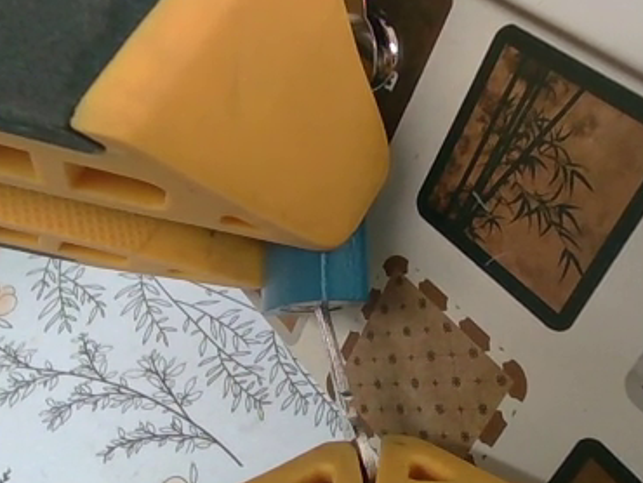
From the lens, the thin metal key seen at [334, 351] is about 0.109 m away.
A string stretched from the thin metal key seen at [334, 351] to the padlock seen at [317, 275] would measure 0.022 m.
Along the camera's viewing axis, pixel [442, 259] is 0.090 m out.
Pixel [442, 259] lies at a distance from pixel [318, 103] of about 0.028 m.
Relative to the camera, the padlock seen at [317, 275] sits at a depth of 0.091 m.
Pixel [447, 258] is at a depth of 0.089 m.
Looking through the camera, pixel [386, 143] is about 0.087 m away.
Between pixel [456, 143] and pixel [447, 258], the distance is 0.015 m.
